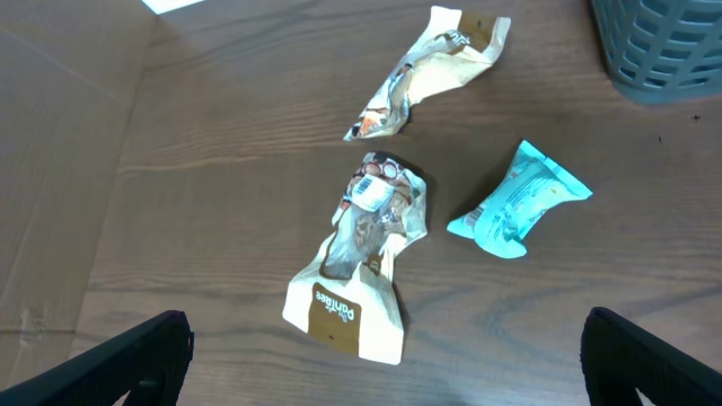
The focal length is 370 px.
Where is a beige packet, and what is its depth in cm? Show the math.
Pixel: (342, 305)
Edge pixels: (339, 349), (378, 152)
Apparent size = √((378 - 339)² + (349 - 152)²) = 201 px
Physical size ≈ 22.4 cm
Distance = focal length × physical size / apparent size = 370 × 22.4 / 201 = 41.2 cm
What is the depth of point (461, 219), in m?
0.378
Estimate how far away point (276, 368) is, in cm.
42.3
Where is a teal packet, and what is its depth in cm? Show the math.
Pixel: (537, 185)
Edge pixels: (484, 249), (558, 166)
Apparent size = √((558 - 484)² + (249 - 166)²) = 111 px
Physical size ≈ 11.4 cm
Distance = focal length × physical size / apparent size = 370 × 11.4 / 111 = 38.0 cm
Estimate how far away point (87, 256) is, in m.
0.565
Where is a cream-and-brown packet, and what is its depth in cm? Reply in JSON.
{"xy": [455, 51], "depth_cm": 40.6}
